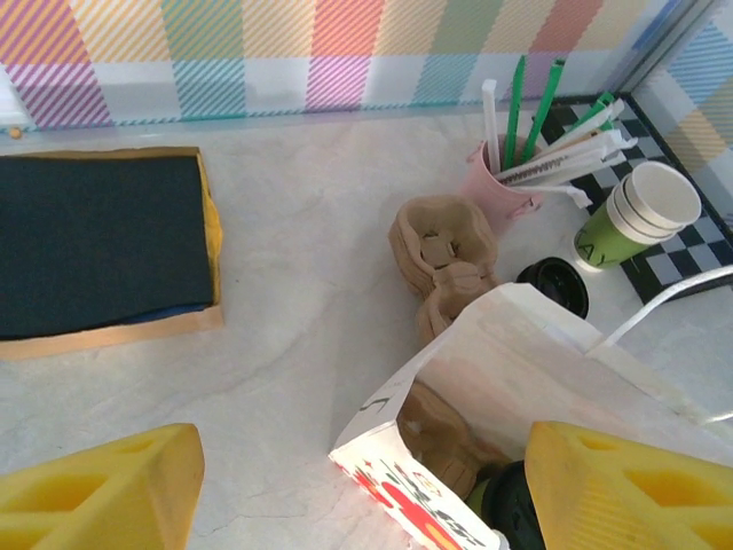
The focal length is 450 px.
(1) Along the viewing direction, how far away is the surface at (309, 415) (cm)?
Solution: 46.5
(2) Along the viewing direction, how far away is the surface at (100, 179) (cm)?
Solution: 49.0
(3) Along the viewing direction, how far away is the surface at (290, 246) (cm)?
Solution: 55.1
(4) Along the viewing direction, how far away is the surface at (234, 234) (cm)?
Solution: 54.4
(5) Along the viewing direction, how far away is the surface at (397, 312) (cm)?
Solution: 54.0
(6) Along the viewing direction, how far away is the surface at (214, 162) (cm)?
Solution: 58.6
